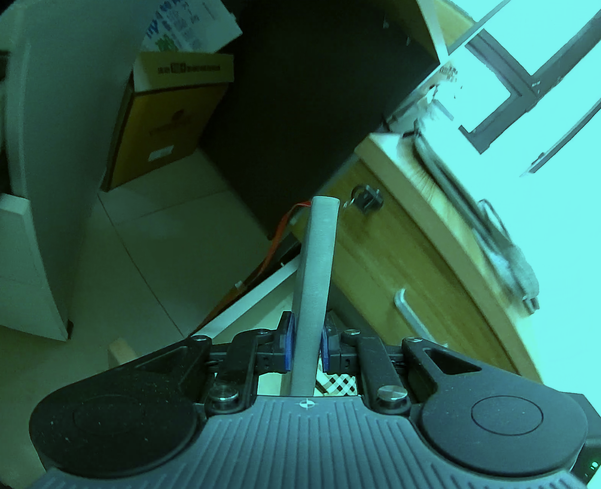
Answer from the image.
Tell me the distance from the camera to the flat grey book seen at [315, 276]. 11.8 cm
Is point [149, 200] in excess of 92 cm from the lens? No
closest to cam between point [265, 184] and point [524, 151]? Point [265, 184]
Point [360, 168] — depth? 28.9 cm
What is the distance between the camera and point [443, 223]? 26.0 cm
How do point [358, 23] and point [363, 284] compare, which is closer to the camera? Point [363, 284]
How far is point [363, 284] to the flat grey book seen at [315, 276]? 23.4 cm
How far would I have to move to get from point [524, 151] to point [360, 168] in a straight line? 141.0 cm
